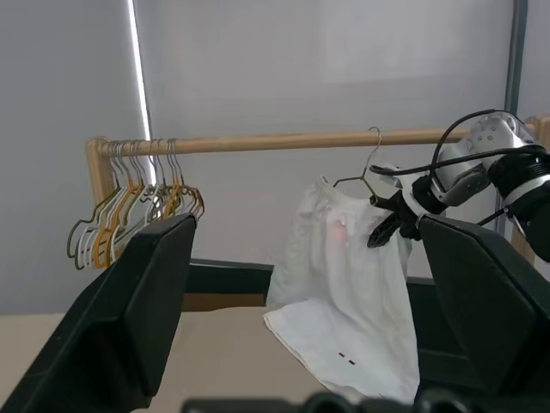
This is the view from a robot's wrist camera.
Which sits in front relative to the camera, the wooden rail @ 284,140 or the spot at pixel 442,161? the spot at pixel 442,161
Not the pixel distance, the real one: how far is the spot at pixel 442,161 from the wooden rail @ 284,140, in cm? 28.6 cm
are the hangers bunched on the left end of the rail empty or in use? they're empty
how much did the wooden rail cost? i can't tell its price from the photo.
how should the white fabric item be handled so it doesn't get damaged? grip it gently and don't yank it
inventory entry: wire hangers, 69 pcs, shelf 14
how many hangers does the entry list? 69 pcs
